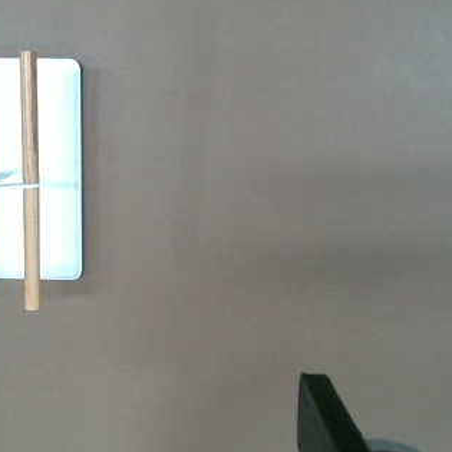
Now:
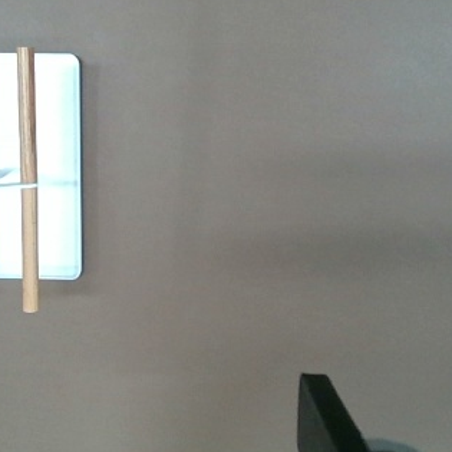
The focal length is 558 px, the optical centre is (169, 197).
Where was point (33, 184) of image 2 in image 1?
[35, 184]
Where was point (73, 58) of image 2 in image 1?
[74, 62]
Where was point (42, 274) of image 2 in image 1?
[43, 274]
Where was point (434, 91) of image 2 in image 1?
[427, 94]
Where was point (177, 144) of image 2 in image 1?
[176, 146]
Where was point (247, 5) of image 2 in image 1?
[244, 10]
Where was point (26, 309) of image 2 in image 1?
[28, 307]
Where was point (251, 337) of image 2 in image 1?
[250, 337]
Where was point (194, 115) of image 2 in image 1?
[193, 118]
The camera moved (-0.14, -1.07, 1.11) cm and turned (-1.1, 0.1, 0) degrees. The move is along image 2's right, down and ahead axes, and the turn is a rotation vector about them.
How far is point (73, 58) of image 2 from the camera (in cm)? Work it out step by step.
Match in image 1: (74, 62)
Lens distortion: small
Corrected for the turn = (74, 62) rotated by (1.1, -0.1, 0) degrees = (73, 51)
Parallax in y = 51 - 58 = -7 px, too small to triangulate
Depth ~ 57.0 cm
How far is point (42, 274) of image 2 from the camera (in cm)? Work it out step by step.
Match in image 1: (43, 274)
Lens distortion: small
Corrected for the turn = (43, 274) rotated by (1.1, -0.1, 0) degrees = (42, 263)
Parallax in y = 263 - 274 = -11 px
Pixels from centre = 263 - 197 = 66 px
Depth = (focal length * move down - pixels from centre * move ahead) / parallax = (558 * (-1.07) - 66 * 1.11) / (-11) = (-597.06 - 73.26) / (-11) = -670.32 / (-11) = 60.9 cm
